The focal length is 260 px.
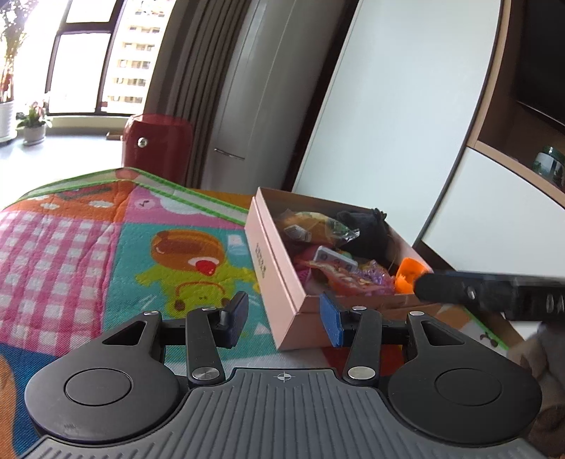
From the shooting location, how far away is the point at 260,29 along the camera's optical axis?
699 mm

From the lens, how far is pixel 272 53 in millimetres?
727

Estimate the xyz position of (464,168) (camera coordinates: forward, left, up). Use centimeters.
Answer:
(35.9, -29.9, 10.8)

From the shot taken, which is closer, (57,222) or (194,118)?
(57,222)

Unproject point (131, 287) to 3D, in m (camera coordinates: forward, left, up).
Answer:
(0.211, 0.142, -0.050)

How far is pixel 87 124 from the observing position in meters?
1.960

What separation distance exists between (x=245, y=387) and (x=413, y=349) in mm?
54

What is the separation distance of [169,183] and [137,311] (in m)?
0.273

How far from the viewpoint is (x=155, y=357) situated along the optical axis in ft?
0.226

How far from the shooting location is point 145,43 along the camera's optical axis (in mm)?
1851

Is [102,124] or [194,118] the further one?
[102,124]

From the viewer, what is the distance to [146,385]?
5.1cm

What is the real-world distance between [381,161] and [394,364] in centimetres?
41.6

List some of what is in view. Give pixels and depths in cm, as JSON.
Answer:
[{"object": "red packet", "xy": [346, 278], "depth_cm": 24.5}, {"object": "red round bin", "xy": [155, 141], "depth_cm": 70.1}, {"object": "pink cardboard box", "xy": [272, 265], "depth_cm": 23.5}, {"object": "black pouch", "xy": [367, 230], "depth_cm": 32.7}, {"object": "colourful play mat", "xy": [105, 254], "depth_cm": 23.1}, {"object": "yellow snack bag", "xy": [311, 226], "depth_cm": 29.9}]

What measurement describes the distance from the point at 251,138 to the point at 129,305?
784mm

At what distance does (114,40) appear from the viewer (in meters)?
1.666

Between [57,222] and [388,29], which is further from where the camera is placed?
[388,29]

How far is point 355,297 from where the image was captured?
0.201 meters
